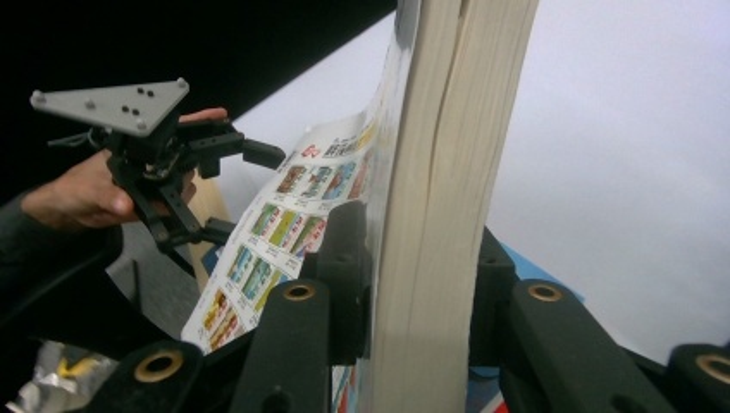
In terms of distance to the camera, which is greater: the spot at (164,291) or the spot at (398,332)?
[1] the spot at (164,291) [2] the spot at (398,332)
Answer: [1] the spot at (164,291)
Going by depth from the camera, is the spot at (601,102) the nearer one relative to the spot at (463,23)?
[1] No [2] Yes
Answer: [1] No
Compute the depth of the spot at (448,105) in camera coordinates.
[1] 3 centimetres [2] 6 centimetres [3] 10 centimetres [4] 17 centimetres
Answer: [2] 6 centimetres
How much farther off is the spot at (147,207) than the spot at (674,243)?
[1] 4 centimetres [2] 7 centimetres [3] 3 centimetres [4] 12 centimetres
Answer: [1] 4 centimetres
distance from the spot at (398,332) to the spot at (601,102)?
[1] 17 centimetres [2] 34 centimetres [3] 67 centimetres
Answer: [2] 34 centimetres
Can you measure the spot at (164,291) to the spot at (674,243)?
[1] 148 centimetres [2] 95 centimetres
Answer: [1] 148 centimetres
